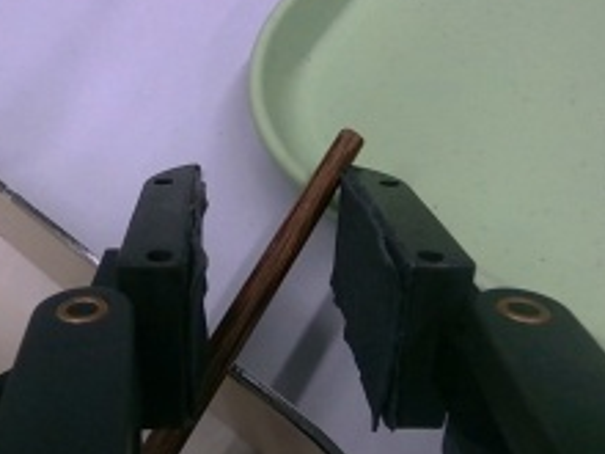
### Which has the larger distance to the camera, the surface at x=419, y=185 or the surface at x=108, y=422?
the surface at x=419, y=185

### which one closer to camera, the surface at x=180, y=306 or the surface at x=400, y=50?
the surface at x=180, y=306

### How far would I have to move to get from the surface at x=180, y=306 to the tray at pixel x=532, y=81 in a straight line? Give it in cm.
9.6 cm

